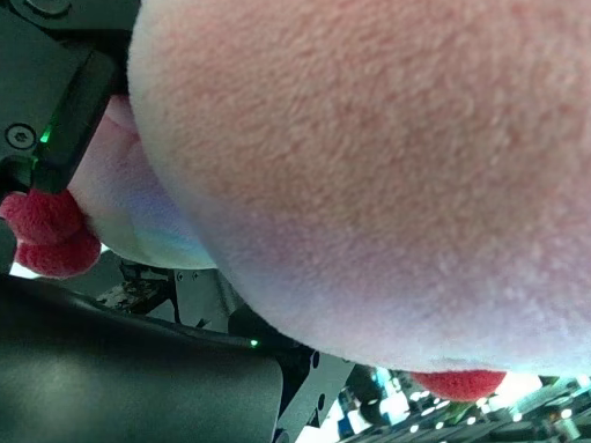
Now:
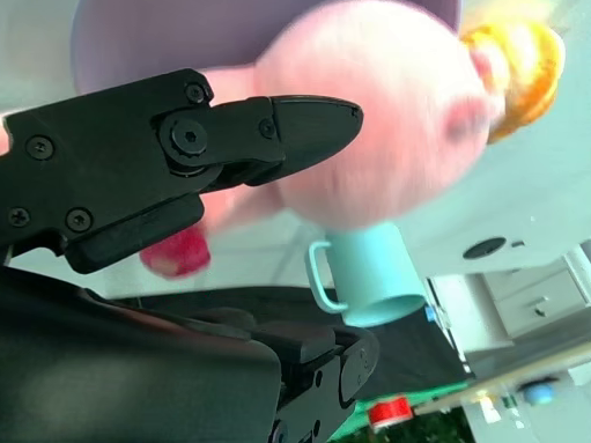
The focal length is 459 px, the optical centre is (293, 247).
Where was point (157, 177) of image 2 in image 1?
moved
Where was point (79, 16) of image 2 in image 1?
out of view
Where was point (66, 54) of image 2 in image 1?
out of view
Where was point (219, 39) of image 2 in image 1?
out of view
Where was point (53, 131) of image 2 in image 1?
on the gripper
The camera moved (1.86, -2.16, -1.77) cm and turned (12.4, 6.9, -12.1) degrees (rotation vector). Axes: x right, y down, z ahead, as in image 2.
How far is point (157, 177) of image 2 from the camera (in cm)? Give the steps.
Match in image 1: it moved, so can't triangulate
Estimated depth ~ 8.6 cm
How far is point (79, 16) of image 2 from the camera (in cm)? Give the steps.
Match in image 1: out of view, so can't triangulate
Estimated depth ~ 21.3 cm
